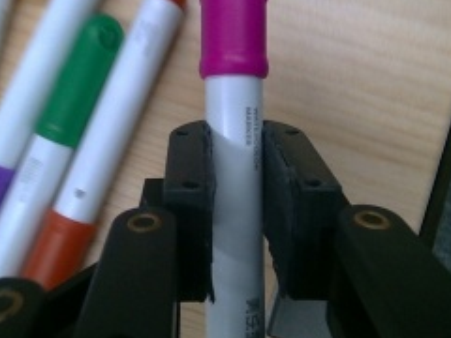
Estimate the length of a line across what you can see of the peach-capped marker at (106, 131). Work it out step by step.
Real span: about 1.4 cm
Opposite edges: (89, 124), (127, 140)
Apparent span = sqrt((127 - 89)^2 + (140 - 124)^2) = 41 px
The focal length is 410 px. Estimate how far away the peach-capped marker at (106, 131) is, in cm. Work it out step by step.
Distance from the camera = focal length * real span / apparent span = 410 * 1.4 / 41 = 14.0 cm
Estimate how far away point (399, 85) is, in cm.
14.9
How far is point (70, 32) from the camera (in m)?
0.144
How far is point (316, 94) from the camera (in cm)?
15.0
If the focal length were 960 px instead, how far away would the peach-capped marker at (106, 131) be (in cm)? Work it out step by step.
Distance from the camera = focal length * real span / apparent span = 960 * 1.4 / 41 = 32.8 cm
